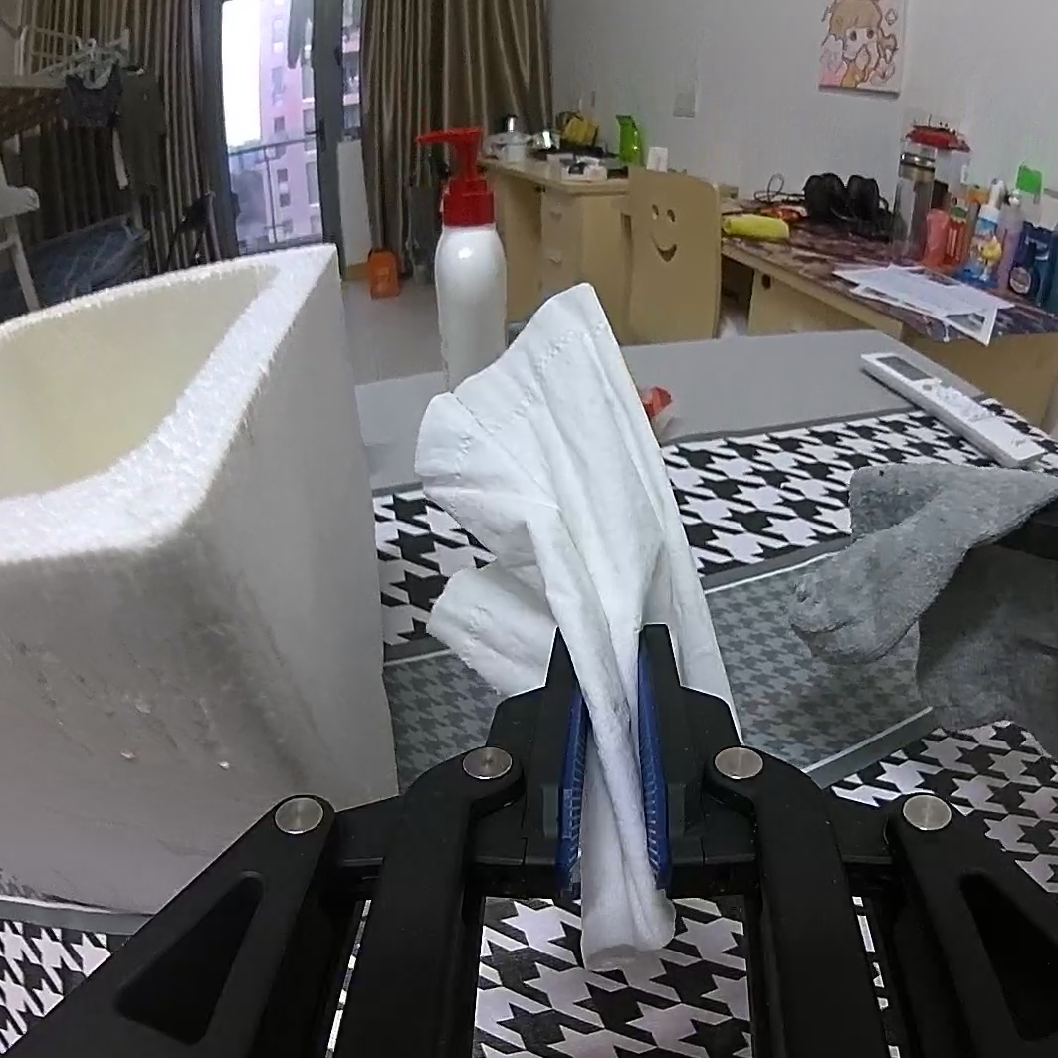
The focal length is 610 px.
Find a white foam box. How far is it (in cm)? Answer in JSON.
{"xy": [93, 581], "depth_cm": 6.1}
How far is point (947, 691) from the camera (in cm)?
16.2
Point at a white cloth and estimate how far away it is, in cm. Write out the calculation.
Location: (540, 455)
Edge pixels: (469, 663), (702, 592)
Size in the image = sqrt((702 - 469)**2 + (663 - 592)**2) = 244 px
Real size ~ 5.4 cm
Distance from the camera = focal length * real size / size in the image = 610 * 5.4 / 244 = 13.5 cm
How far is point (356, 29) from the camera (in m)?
2.579
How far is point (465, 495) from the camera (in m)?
0.140
